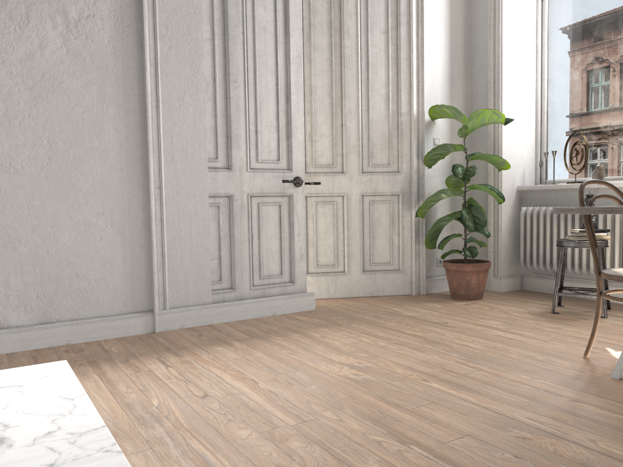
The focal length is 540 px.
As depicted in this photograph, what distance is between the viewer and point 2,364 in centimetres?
285

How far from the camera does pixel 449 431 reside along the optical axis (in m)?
1.92

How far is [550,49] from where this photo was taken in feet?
15.9

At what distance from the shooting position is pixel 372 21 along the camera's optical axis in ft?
15.0

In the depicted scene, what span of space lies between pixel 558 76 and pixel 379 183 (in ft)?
6.15

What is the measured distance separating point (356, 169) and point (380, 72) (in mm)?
861

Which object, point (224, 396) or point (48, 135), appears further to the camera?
point (48, 135)

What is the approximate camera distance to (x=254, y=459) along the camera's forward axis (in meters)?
1.74

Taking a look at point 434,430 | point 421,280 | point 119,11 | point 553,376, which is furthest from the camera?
point 421,280

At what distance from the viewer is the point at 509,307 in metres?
4.09

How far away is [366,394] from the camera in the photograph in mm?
2297

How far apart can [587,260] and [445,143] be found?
5.06 ft

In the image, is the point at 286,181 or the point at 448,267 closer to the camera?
the point at 286,181

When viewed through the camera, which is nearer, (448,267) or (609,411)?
(609,411)

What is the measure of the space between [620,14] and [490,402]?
145 inches

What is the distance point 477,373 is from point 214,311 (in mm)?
1876

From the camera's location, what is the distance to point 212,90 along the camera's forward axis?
372cm

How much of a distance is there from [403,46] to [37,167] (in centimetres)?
305

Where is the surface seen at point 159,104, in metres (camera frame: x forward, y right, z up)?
(3.48, -0.98, 0.86)

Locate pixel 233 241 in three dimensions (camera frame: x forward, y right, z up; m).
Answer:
(3.84, -0.56, -0.03)

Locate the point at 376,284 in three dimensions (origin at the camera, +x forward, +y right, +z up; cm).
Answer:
(469, 57, -41)

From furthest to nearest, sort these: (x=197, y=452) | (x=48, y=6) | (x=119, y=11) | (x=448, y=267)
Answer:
(x=448, y=267)
(x=119, y=11)
(x=48, y=6)
(x=197, y=452)

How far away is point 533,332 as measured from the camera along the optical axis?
3328 mm
